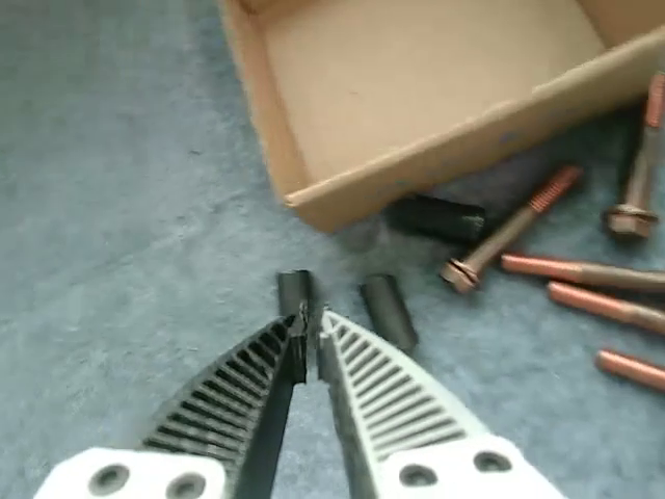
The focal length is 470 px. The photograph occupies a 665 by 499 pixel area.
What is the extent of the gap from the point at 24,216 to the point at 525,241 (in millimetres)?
294

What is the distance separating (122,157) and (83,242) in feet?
0.182

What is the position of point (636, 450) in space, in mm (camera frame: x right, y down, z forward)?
(118, 77, 180)

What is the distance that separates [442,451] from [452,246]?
14.6 centimetres

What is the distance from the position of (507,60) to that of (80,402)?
0.283m

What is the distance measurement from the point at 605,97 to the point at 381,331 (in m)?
0.131

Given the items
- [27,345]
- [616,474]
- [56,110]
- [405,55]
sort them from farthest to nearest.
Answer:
[56,110]
[27,345]
[405,55]
[616,474]

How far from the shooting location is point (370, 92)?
0.778 feet

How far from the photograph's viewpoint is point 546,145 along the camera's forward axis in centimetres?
21.0

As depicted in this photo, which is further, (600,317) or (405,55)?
(405,55)

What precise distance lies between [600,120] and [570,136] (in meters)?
0.013

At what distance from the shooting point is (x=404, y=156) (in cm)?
17.4

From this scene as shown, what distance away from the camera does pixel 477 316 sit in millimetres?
206

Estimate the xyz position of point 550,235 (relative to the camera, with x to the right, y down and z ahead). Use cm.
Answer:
(9.4, -0.6, 20.2)

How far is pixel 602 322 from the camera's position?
0.626ft

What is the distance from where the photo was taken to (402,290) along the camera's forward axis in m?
0.217

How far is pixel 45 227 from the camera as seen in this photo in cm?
29.0

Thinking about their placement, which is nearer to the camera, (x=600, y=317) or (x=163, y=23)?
(x=600, y=317)

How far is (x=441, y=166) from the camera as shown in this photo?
198 mm

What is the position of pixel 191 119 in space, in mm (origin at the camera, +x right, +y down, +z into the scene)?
(-81, -76, 272)

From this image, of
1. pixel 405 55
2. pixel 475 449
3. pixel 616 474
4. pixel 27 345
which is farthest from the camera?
pixel 27 345

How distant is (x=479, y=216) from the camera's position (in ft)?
0.647

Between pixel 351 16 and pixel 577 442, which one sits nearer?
pixel 577 442
